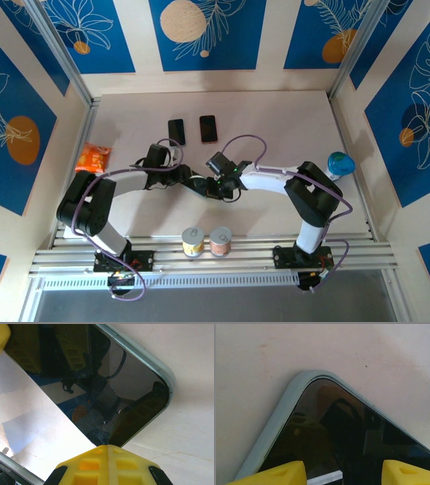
Operator: how do i move the hand so it points straight at the pale blue-grey phone case @ (276,422), left/right and up/down
Robot: left 27 mm, up 20 mm
Operator: How far forward of the tool tip is the pale blue-grey phone case @ (276,422), along the tool axis?
Robot: 6 mm
